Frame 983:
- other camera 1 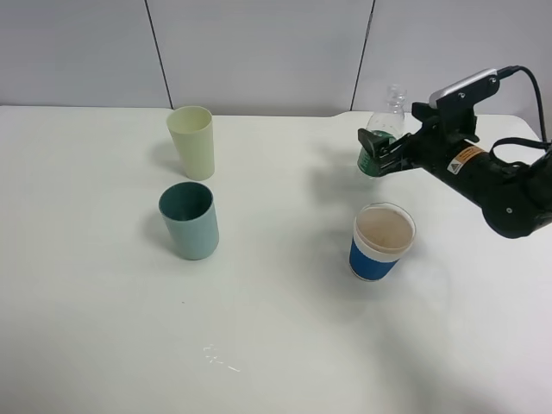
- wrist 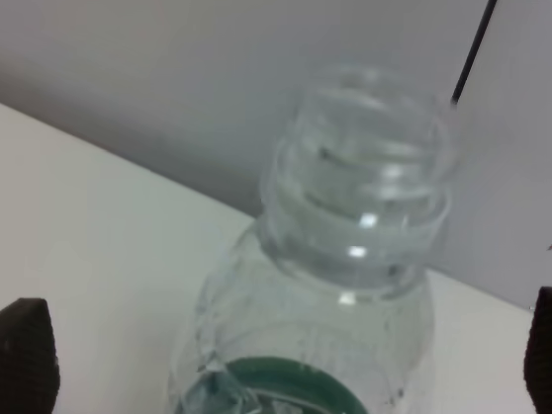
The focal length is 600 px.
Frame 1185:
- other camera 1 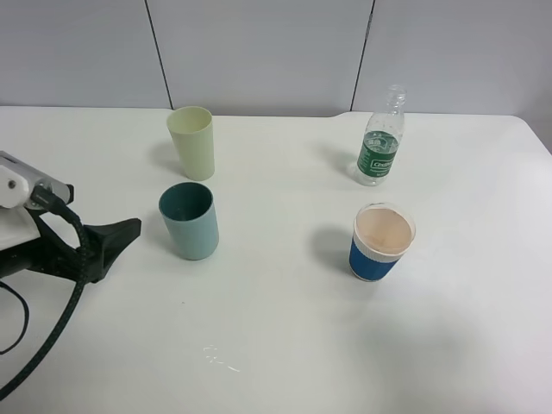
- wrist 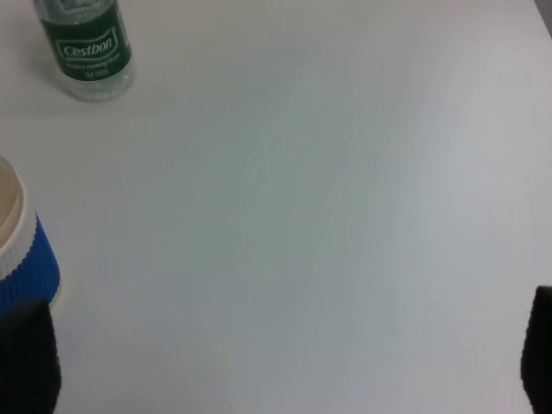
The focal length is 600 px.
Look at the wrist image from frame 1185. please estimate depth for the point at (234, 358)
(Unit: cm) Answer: About 33.7 centimeters from the camera.
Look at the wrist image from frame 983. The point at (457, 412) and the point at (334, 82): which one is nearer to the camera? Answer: The point at (457, 412) is closer to the camera.
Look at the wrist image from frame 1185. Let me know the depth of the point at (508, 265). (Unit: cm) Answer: 38.8 centimeters.
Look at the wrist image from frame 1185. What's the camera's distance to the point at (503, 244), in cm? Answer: Roughly 39.7 centimeters from the viewpoint.
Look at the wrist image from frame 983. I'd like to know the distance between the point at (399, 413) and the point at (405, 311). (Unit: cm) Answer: About 6.9 centimeters, straight-line.
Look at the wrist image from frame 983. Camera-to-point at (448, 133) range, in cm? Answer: The depth is 32.4 centimeters.
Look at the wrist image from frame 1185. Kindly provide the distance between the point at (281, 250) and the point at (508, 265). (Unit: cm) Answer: I'd say 14.5 centimeters.
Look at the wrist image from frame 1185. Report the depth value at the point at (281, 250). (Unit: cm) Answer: 38.3 centimeters, roughly.
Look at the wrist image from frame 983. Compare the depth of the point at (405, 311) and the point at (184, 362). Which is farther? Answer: Farther: the point at (405, 311)
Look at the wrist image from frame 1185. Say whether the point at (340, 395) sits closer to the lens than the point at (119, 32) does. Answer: Yep
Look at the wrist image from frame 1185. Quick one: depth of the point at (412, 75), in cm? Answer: It's 49.3 centimeters away.
